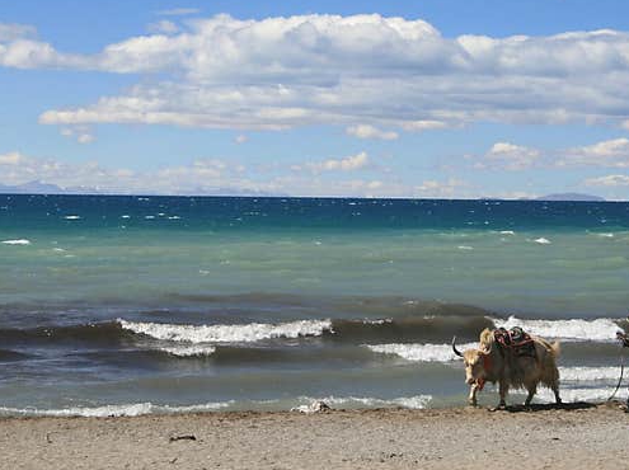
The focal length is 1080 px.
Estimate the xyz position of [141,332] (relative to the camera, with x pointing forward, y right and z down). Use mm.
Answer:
(26348, -4223, 2377)

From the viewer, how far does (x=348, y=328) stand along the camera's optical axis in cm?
2782

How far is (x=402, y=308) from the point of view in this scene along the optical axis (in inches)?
1286

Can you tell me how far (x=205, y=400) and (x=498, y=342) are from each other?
5.25 m

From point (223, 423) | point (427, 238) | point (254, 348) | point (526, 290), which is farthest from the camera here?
point (427, 238)

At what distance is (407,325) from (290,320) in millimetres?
3143

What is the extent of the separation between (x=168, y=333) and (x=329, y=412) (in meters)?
9.67

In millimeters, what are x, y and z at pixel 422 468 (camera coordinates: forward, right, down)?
(12695, 1252, 2710)

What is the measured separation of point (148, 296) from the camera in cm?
3476

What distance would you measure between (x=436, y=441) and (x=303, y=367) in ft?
27.1

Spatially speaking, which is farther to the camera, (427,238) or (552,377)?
(427,238)

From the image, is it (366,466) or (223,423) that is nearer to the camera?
(366,466)

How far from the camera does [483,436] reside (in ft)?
49.8

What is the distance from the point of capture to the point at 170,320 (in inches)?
1147

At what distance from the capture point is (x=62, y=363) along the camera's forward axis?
22588 millimetres

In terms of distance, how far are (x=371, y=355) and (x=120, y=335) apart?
6.17m

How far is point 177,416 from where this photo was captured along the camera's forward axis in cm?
1706

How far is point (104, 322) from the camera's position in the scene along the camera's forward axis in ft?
90.4

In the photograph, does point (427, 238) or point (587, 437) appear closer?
point (587, 437)

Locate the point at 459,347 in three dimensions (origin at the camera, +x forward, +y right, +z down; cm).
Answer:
(2585, 342, 266)

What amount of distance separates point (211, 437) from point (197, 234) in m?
62.5

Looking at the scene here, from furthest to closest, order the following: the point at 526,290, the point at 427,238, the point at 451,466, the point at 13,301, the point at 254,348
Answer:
the point at 427,238 > the point at 526,290 > the point at 13,301 > the point at 254,348 > the point at 451,466

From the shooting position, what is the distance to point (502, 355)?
17878 millimetres
